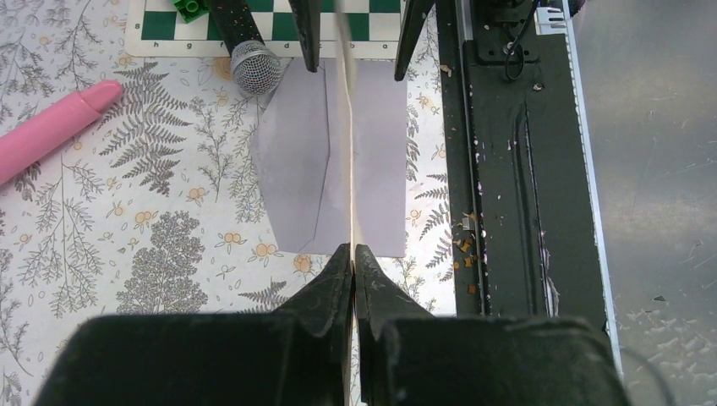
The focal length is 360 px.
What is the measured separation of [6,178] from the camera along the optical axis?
1.189 ft

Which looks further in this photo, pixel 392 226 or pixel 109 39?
pixel 109 39

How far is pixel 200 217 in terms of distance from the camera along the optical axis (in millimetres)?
377

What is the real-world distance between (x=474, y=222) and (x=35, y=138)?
0.459 meters

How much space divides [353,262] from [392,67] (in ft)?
1.117

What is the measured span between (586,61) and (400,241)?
0.302m

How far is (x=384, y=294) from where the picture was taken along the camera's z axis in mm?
91

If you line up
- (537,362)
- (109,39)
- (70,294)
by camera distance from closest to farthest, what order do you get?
(537,362), (70,294), (109,39)

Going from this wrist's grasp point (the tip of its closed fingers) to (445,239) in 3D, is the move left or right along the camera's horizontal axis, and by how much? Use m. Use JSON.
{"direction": "right", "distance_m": 0.090}

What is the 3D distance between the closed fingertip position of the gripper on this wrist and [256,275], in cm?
24.7

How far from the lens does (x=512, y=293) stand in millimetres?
369

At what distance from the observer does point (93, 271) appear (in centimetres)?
36.5

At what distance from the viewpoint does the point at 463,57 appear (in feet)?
1.381

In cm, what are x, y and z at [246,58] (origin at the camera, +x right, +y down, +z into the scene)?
(-11.2, -14.5, 35.5)

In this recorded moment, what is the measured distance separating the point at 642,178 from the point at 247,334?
481 millimetres

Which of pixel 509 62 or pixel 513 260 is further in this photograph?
pixel 509 62

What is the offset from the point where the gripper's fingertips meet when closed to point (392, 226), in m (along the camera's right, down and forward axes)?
(0.036, 0.001, 0.230)

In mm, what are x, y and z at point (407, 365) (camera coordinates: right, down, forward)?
(4, 14, 32)

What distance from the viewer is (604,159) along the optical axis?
0.395 m

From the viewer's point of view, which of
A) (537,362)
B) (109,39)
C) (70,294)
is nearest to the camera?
(537,362)

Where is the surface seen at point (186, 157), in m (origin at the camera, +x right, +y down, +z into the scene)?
(-0.186, -0.053, 0.388)

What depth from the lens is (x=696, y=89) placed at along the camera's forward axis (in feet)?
1.350

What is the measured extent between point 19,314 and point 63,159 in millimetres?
161

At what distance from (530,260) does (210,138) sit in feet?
1.191

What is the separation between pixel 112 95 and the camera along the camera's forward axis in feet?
1.249

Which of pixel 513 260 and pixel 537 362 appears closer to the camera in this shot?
pixel 537 362

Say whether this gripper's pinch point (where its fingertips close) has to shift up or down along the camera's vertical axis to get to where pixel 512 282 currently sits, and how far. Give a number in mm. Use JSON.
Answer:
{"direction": "down", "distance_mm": 59}
